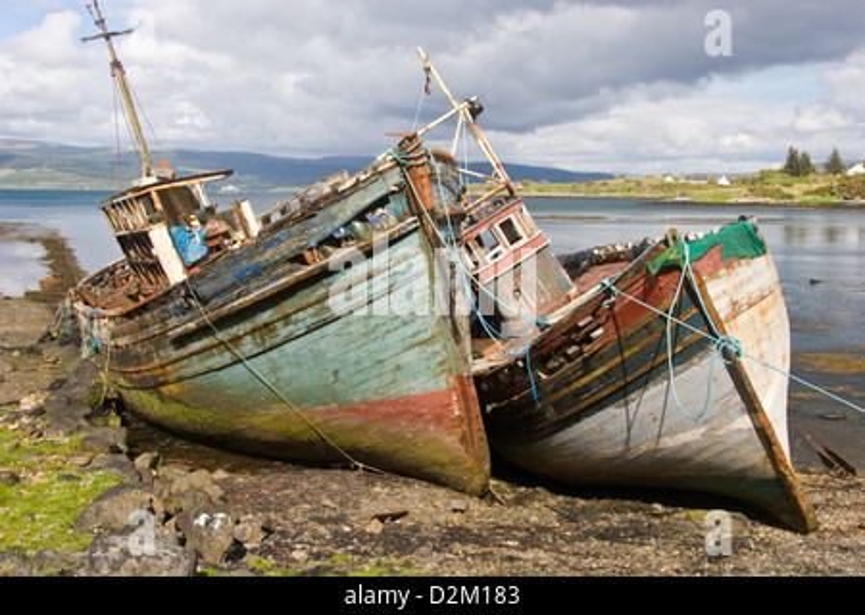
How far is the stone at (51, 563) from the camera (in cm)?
593.2
